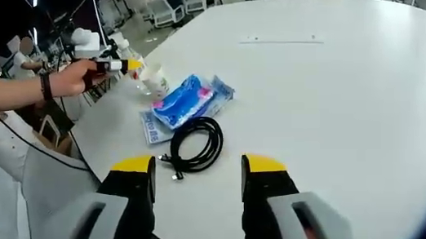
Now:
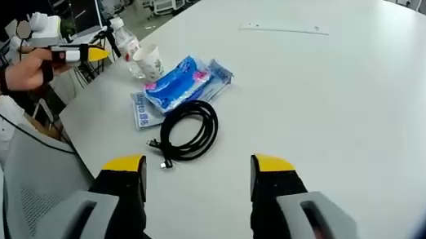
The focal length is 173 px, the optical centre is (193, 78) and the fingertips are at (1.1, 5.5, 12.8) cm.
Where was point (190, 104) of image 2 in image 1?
[196, 120]
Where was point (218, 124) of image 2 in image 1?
[223, 137]
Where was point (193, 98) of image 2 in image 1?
[198, 114]
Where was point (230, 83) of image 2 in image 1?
[232, 99]
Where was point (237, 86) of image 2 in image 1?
[239, 101]
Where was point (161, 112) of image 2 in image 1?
[169, 128]
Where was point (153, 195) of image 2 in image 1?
[165, 205]
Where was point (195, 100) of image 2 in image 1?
[200, 116]
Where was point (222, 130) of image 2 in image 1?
[227, 143]
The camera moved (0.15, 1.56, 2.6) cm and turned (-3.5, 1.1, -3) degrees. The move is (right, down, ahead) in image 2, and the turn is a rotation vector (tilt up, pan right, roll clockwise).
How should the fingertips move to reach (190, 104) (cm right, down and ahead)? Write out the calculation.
In image 1: (196, 120)
Lens distortion: small
With the camera's turn undone = (196, 120) rotated by (3.5, -1.1, 3) degrees = (191, 109)
Parallax in y = 109 - 104 = 5 px, too small to triangulate
Estimated depth ~ 30.4 cm
Right of the camera = (x - centre x) * depth / focal length = (190 - 193) * 30.4 / 173 = -0.5 cm
Down from the camera = (y - centre y) * depth / focal length = (104 - 78) * 30.4 / 173 = 4.6 cm
From the fingertips = (right, down, depth) - fingertips = (-0.5, 4.6, 30.4) - (1.1, 5.5, 12.8) = (-1.6, -0.9, 17.6) cm
If I closed now, would that point be between the fingertips? no
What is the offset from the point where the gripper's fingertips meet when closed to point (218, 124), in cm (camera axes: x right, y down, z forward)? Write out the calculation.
In image 1: (223, 137)
Lens distortion: small
With the camera's turn undone = (223, 137) rotated by (3.5, -1.1, 3) degrees = (216, 127)
Parallax in y = 127 - 124 = 3 px, too small to triangulate
Estimated depth ~ 27.2 cm
Right of the camera ~ 4.1 cm
Down from the camera ~ 7.4 cm
From the fingertips = (right, down, depth) - fingertips = (4.1, 7.4, 27.2) - (1.1, 5.5, 12.8) = (3.0, 1.9, 14.4) cm
If I closed now, would that point be between the fingertips? no
